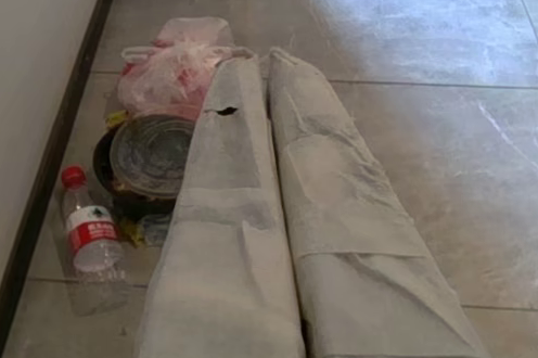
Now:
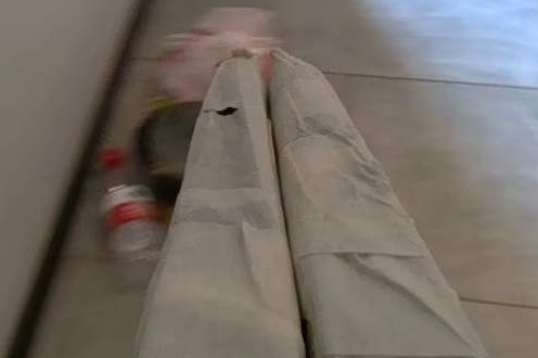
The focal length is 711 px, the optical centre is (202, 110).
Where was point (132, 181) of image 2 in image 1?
[93, 200]
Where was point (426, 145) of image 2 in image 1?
[390, 149]
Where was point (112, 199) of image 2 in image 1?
[76, 217]
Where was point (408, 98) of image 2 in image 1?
[370, 101]
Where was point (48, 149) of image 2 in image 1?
[5, 171]
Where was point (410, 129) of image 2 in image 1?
[373, 133]
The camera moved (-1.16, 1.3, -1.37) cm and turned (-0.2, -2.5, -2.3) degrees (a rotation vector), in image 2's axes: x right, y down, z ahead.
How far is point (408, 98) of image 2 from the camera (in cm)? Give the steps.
In image 1: (370, 101)
Lens distortion: small
With the camera's turn undone = (370, 101) rotated by (0.2, 2.5, 2.3) degrees = (403, 106)
Shift in y = 106 - 98 = 8 px, too small to triangulate
Depth ~ 112.6 cm
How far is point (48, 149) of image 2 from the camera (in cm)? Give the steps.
In image 1: (5, 171)
Lens distortion: small
With the camera's turn undone = (5, 171) rotated by (0.2, 2.5, 2.3) degrees = (36, 161)
Shift in x = 36 - 48 = -12 px
Pixels from centre = 36 - 202 = -166 px
Depth = (focal length * move right - pixels from centre * move ahead) / shift = (711 * (-1.16) - (-166) * (-1.37)) / (-12) = (-824.76 - 227.42) / (-12) = -1052.18 / (-12) = 87.7 cm
